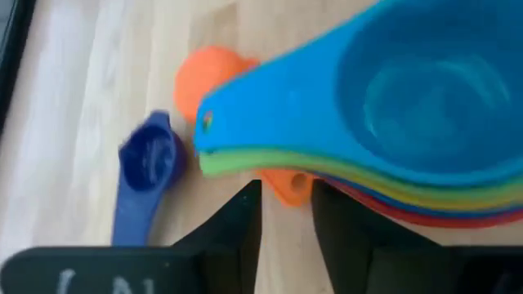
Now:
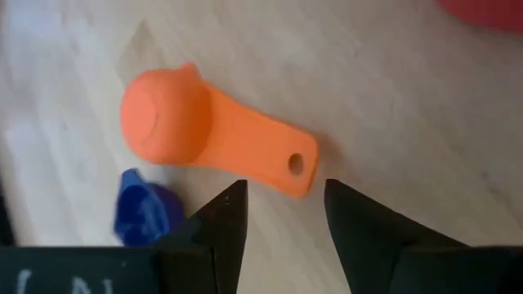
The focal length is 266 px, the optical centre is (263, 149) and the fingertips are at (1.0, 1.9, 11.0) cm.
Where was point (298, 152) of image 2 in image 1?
[302, 172]
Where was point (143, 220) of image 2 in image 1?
[147, 155]
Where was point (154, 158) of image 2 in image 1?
[191, 115]
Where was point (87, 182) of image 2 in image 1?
[110, 91]
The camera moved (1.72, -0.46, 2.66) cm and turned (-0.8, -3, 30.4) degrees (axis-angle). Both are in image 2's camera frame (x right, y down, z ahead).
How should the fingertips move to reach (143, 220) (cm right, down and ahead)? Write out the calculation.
In image 1: (147, 155)
Lens distortion: small
Corrected for the turn = (147, 155) rotated by (0.8, 3, -30.4) degrees = (180, 204)
Shift in x = 180 - 143 = 37 px
Pixels from centre = 180 - 263 = -83 px
Depth = (focal length * move right - pixels from centre * move ahead) / shift = (266 * 1.72 - (-83) * 2.66) / 37 = (457.52 - (-220.78)) / 37 = 678.3 / 37 = 18.3 cm
Right of the camera = (x - centre x) * depth / focal length = (143 - 263) * 18.3 / 266 = -8.3 cm
Down from the camera = (y - centre y) * depth / focal length = (220 - 149) * 18.3 / 266 = 4.9 cm
From the fingertips = (right, down, depth) - fingertips = (-8.3, 4.9, 18.3) - (1.0, 1.9, 11.0) = (-9.3, 3.0, 7.3) cm
Is that point where the fingertips would close? no
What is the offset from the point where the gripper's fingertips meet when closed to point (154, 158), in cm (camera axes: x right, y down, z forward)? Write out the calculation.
In image 1: (191, 115)
Lens distortion: small
Corrected for the turn = (191, 115) rotated by (0.8, 3, -30.4) degrees = (197, 149)
Shift in x = 197 - 154 = 43 px
Pixels from centre = 197 - 263 = -66 px
Depth = (focal length * move right - pixels from centre * move ahead) / shift = (266 * 1.72 - (-66) * 2.66) / 43 = (457.52 - (-175.56)) / 43 = 633.08 / 43 = 14.7 cm
Right of the camera = (x - centre x) * depth / focal length = (154 - 263) * 14.7 / 266 = -6.0 cm
Down from the camera = (y - centre y) * depth / focal length = (158 - 149) * 14.7 / 266 = 0.5 cm
From the fingertips = (right, down, depth) - fingertips = (-6.0, 0.5, 14.7) - (1.0, 1.9, 11.0) = (-7.0, -1.4, 3.7) cm
Is that point where the fingertips would close? no
